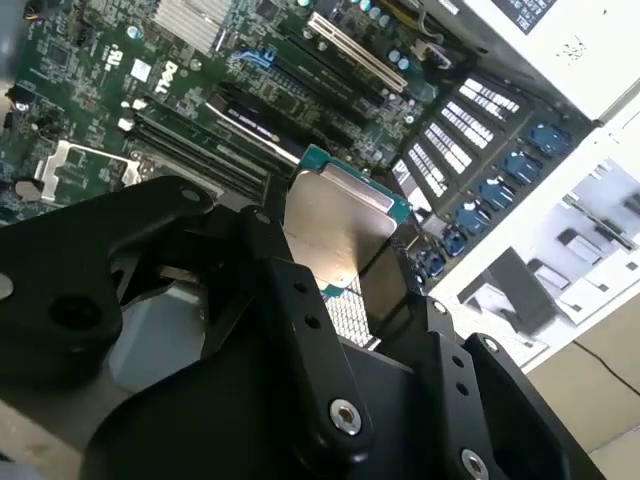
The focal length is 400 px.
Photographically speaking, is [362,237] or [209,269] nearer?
[209,269]

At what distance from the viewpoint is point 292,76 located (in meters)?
0.306

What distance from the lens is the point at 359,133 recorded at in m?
0.338

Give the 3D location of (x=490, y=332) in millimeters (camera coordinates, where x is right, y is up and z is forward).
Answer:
(225, -122, 516)

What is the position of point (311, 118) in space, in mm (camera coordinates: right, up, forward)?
(-6, 100, 329)

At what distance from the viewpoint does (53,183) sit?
31.5cm

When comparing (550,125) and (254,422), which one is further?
(550,125)

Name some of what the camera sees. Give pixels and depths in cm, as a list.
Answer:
- cpu (337, 223): 14.5 cm

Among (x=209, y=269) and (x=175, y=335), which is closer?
(x=209, y=269)

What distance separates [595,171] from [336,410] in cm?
40.3

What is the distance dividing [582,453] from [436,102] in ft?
0.954

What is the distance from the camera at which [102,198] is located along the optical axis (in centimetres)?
8.8

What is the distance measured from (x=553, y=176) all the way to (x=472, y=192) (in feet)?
0.171

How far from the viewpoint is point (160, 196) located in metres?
0.099

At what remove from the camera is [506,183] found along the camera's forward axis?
0.768 ft

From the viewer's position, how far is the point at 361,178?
0.138 meters

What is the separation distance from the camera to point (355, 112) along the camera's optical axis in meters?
0.327

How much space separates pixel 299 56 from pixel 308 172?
0.671 feet
